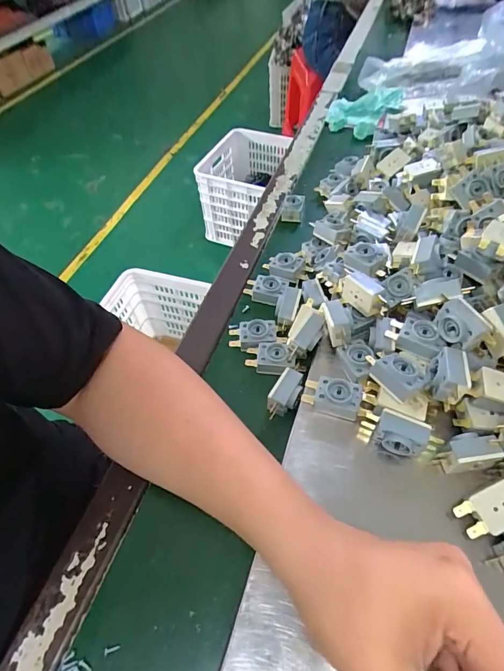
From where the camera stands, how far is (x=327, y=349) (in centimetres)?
38.2

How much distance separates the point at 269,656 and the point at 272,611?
0.023 metres

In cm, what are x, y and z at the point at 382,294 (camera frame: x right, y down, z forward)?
(11.9, -3.7, 35.9)

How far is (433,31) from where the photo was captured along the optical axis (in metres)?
1.073

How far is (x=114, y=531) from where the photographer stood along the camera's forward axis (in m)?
0.307

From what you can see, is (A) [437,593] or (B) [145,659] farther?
(B) [145,659]

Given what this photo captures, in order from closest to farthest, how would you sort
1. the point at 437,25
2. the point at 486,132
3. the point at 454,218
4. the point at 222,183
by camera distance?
the point at 454,218 < the point at 486,132 < the point at 437,25 < the point at 222,183

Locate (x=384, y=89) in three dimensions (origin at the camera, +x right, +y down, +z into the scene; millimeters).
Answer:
(247, -460, 736)

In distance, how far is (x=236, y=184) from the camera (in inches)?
58.25

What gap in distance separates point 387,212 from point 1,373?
41.9 cm

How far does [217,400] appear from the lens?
0.313 meters

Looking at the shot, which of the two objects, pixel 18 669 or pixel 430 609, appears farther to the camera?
pixel 18 669

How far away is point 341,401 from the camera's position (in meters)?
0.322

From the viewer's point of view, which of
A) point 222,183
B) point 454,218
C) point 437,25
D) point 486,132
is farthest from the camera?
point 222,183

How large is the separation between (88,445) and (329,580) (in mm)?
324

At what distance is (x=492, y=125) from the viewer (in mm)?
494

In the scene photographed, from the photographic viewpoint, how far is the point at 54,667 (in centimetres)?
25.8

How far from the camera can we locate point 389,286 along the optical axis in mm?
375

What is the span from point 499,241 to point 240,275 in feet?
0.879

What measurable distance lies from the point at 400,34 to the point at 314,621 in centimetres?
134.1

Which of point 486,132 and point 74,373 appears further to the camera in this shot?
point 486,132

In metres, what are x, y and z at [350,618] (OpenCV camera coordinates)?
(0.049, 0.143, 0.199)

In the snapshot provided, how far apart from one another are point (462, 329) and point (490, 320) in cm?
2.2
